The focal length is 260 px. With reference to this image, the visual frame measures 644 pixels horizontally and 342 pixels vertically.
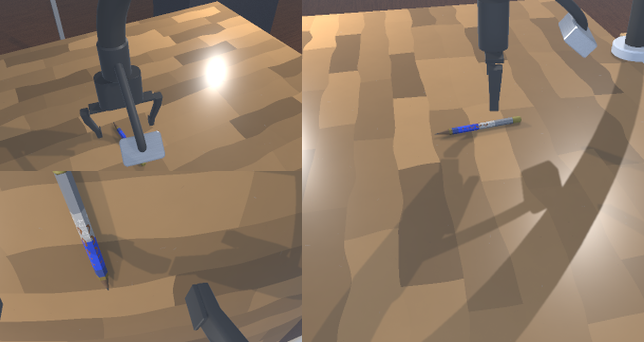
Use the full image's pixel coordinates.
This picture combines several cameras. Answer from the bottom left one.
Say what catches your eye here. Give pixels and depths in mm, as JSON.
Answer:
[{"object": "pencil", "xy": [77, 211], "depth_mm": 153}]

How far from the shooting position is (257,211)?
0.206 m

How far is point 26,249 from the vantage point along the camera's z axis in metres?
0.181

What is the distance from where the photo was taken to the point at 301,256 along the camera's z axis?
0.285m

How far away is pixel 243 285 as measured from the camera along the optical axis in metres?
0.294

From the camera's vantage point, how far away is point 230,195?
0.609 ft

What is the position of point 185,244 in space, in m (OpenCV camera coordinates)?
(0.029, -0.009, 0.214)

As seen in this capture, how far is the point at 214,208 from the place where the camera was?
7.53 inches

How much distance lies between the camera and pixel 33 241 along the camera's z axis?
0.176m

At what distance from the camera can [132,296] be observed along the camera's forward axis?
0.845ft

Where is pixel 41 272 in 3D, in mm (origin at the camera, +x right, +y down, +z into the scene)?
(-92, 16, 205)
